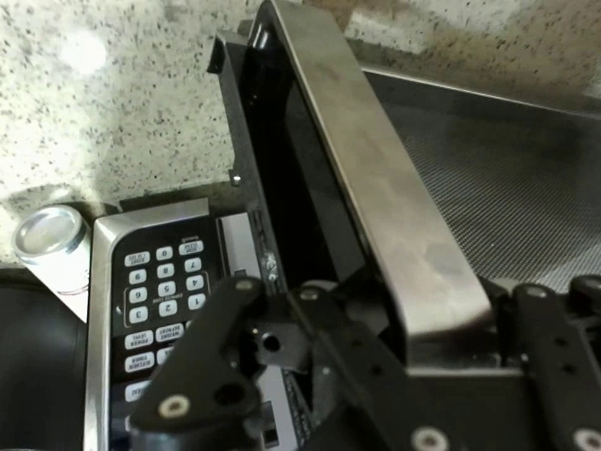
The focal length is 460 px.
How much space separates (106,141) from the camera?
33.5 cm

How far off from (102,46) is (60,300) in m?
0.245

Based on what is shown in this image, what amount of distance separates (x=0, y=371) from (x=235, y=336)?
0.350m

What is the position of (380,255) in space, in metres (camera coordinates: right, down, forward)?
(0.022, 0.008, 0.123)

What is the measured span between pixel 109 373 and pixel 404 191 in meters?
0.230

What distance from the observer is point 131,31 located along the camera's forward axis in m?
0.280

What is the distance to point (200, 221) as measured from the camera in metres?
0.355

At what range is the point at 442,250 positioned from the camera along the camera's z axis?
0.126 meters

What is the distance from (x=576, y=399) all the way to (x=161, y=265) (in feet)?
0.959

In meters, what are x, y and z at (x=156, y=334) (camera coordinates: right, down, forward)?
(-0.092, 0.070, 0.298)

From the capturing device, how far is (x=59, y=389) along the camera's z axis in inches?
15.18

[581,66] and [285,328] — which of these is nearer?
[285,328]

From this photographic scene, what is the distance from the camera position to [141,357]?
0.289 meters

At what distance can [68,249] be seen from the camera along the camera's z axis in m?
0.350

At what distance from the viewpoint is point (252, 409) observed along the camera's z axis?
0.300 feet

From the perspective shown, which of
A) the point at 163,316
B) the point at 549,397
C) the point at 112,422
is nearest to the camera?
the point at 549,397

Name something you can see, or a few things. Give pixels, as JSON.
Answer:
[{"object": "fine-meshed window", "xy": [479, 200]}]

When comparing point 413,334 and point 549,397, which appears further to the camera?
point 413,334
